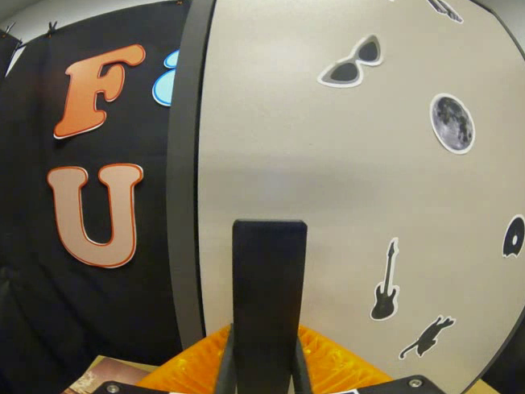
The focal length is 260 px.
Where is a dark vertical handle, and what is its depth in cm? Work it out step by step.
Pixel: (270, 242)
Opposite edges: (233, 314), (299, 314)
Size in pixels = 299 − 233 = 66 px
True size ≈ 3.0 cm
Depth = focal length × true size ÷ size in pixels = 260 × 3.0 ÷ 66 = 11.8 cm
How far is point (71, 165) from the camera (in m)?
0.570
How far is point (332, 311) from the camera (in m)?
0.148
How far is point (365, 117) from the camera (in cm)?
13.1
